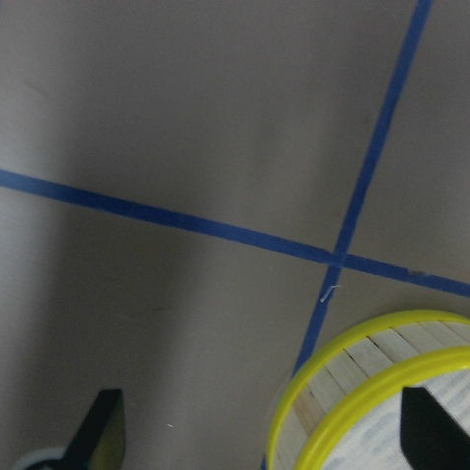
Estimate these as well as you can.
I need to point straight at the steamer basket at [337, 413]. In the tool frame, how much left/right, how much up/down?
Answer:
The gripper should go 5.5 centimetres right and 6.0 centimetres down.
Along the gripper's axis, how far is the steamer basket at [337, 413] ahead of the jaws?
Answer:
Close to 10.5 centimetres.
